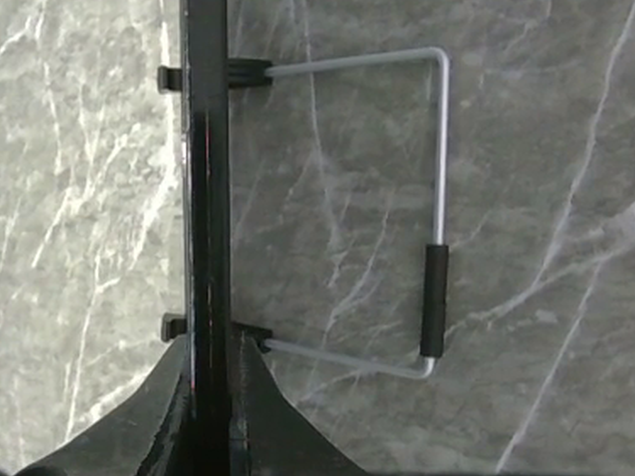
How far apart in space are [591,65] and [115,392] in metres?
0.36

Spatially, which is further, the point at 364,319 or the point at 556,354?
the point at 364,319

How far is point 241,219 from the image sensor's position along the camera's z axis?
0.39 meters

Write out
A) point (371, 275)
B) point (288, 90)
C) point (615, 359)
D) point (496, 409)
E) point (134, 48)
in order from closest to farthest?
point (615, 359)
point (496, 409)
point (371, 275)
point (288, 90)
point (134, 48)

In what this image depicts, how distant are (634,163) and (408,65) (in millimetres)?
108

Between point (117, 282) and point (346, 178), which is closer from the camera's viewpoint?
point (346, 178)

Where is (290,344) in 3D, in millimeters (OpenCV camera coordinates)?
(-16, 60, 371)

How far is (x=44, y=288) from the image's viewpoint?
506 mm

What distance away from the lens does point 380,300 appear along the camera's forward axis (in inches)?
13.32

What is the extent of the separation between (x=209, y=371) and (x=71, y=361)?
1.427 ft

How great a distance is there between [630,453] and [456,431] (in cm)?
7.3

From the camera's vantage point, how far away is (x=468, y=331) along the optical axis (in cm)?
31.4

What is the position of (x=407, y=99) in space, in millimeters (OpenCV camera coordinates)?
(42, -65, 325)

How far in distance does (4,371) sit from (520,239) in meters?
0.45

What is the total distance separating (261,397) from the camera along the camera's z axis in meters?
0.10

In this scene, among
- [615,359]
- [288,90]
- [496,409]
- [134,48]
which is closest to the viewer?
[615,359]

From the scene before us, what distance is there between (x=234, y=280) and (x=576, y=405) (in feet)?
0.64

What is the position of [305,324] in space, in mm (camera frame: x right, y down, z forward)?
(-7, 48, 365)

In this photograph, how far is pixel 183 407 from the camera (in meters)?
0.10

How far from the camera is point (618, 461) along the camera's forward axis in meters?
0.28

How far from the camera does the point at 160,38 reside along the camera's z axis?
41.6cm

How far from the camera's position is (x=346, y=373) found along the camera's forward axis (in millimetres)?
352

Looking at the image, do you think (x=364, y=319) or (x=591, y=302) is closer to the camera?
(x=591, y=302)
